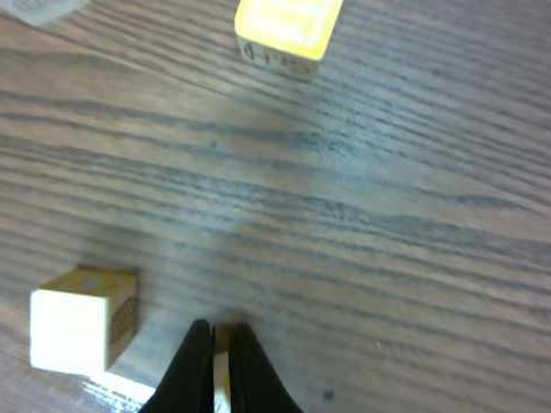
The straight-line distance between the gripper tips and the yellow-faced cube at (82, 303) is 0.069 metres.
